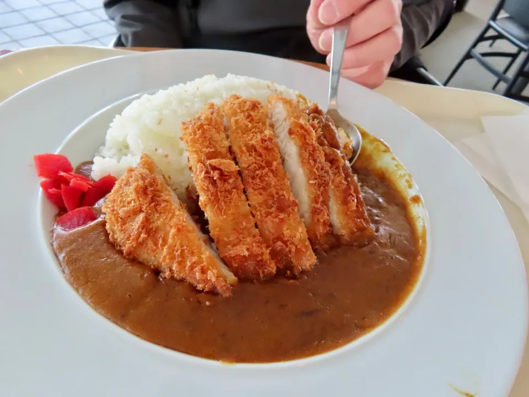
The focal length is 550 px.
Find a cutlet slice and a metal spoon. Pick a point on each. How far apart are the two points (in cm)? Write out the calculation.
Cutlet slice: at (266, 184), depth ~ 29.2 cm
Metal spoon: at (334, 87), depth ~ 37.7 cm
Gap in the image plane ~ 8.3 cm
Depth gap = 37.7 - 29.2 = 8.5 cm
Total distance = sqrt(gap in the image plane**2 + depth gap**2) = sqrt(8.3**2 + 8.5**2) = 11.9 cm
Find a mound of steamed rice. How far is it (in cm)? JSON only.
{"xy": [166, 124], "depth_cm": 35.1}
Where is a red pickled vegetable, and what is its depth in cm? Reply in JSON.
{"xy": [76, 218], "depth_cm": 28.8}
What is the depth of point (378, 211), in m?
0.333
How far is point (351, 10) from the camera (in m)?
0.354
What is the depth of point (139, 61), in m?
0.384
